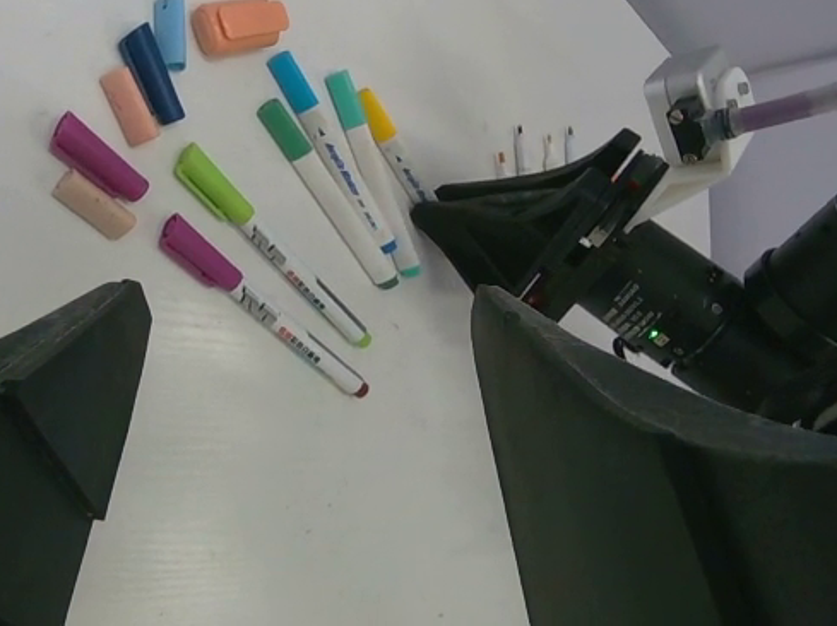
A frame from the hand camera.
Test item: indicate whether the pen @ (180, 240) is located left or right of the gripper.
Left.
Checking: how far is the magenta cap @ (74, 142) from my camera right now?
24.5 cm.
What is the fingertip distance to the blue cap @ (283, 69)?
20.1 cm.
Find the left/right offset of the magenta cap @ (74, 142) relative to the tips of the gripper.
Left by 9.0 cm.
